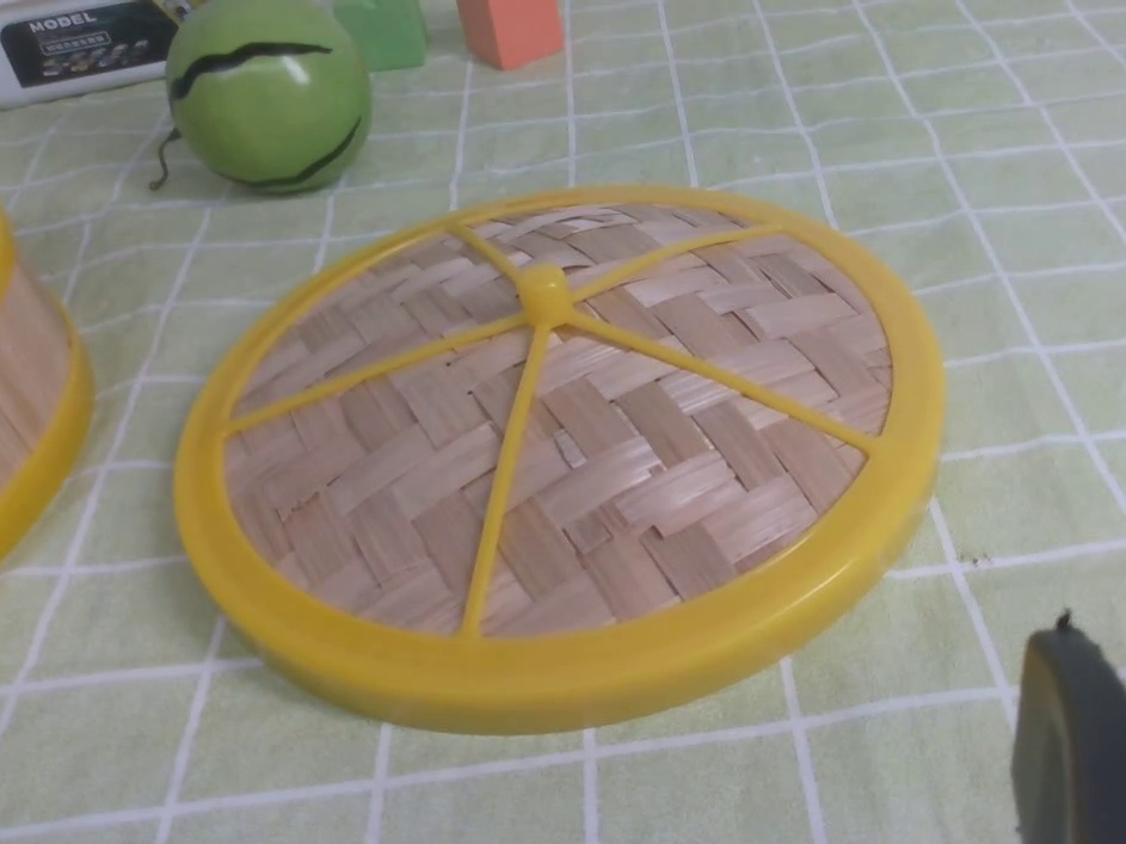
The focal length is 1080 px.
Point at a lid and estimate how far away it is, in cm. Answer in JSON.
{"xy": [565, 413], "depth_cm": 30.7}
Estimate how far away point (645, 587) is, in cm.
26.1
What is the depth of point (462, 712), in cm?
25.5
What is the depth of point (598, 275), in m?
0.354
